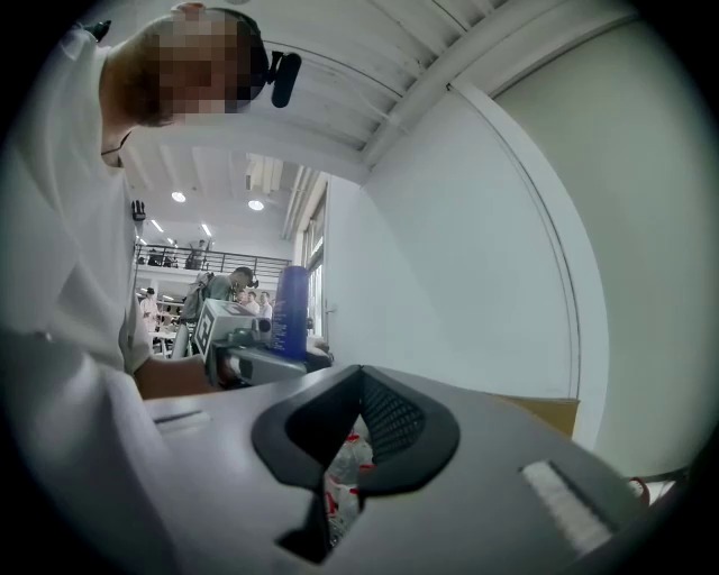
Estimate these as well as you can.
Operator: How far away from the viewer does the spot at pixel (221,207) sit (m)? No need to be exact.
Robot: 4.00 meters
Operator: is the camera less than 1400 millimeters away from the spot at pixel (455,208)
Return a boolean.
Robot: true
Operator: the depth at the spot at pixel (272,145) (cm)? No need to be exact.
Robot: 105 centimeters
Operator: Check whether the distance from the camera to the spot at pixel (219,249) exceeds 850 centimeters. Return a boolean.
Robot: false
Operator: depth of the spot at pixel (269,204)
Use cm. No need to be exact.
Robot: 475 centimeters
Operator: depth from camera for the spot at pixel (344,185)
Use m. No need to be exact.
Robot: 2.08 meters
